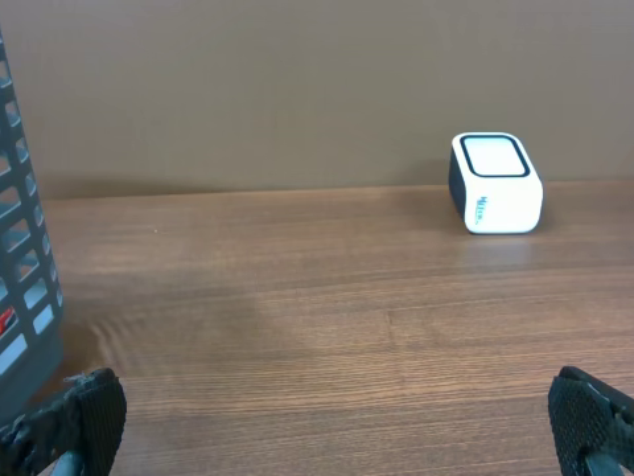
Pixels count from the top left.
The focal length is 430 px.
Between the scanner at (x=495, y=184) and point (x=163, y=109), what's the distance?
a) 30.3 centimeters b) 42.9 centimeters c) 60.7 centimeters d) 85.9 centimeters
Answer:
b
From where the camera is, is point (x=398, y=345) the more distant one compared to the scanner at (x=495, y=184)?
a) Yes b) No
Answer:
b
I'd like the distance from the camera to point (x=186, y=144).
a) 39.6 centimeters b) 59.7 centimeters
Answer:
b
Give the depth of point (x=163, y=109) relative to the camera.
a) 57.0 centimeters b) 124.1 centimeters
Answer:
a
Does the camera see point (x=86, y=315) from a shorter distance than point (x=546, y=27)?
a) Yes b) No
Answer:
a
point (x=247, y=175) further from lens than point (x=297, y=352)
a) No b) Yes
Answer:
b
